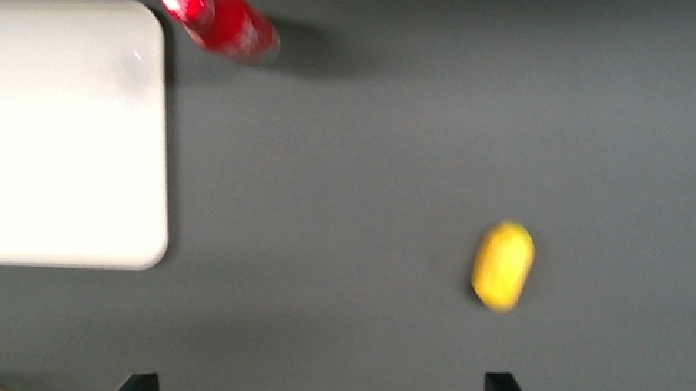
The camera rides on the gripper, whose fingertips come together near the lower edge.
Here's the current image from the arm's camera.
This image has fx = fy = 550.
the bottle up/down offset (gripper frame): 144 mm up
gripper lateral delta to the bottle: 82 mm left
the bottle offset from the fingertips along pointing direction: 249 mm
